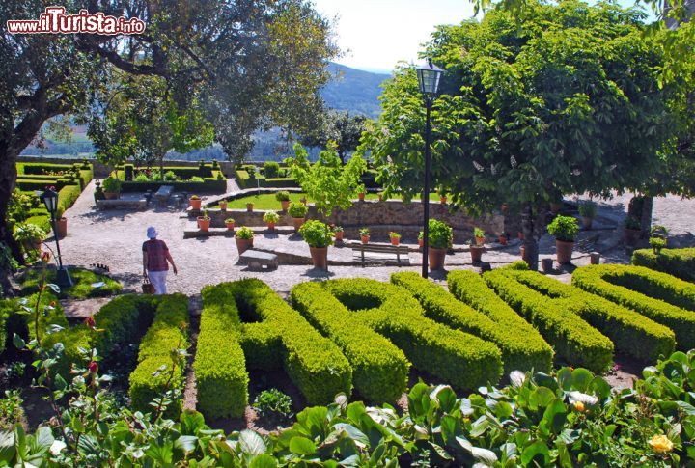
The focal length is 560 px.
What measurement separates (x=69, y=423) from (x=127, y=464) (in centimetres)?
92

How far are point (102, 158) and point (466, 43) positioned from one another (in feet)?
31.6

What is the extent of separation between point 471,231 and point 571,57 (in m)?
13.0

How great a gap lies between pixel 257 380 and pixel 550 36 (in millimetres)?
9598

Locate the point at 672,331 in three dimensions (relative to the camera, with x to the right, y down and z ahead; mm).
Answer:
(4826, 1449, 8344)

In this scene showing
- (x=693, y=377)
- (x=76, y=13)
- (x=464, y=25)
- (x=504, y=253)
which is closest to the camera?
(x=693, y=377)

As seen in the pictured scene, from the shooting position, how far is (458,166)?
12.5 meters

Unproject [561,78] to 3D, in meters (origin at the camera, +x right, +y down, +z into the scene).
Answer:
(4.43, -3.22, 11.64)

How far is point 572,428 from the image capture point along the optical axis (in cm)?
514

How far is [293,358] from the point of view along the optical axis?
727cm

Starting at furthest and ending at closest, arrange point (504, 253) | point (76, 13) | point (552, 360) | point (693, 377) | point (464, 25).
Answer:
point (504, 253)
point (464, 25)
point (76, 13)
point (552, 360)
point (693, 377)

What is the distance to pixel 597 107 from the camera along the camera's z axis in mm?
11562

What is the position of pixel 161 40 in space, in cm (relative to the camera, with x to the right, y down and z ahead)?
(-412, -431, 1246)

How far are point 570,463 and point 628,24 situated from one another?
12.0 metres

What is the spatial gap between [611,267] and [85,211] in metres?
22.6

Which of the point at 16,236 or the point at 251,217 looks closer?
the point at 16,236

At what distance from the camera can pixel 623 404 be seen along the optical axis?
18.2 feet

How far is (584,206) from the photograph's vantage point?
2295 centimetres

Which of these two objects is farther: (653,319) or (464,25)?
(464,25)

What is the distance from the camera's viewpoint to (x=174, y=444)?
4344 mm

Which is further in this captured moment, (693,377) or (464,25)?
(464,25)

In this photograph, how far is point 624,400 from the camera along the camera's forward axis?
5609mm

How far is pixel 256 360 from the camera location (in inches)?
309
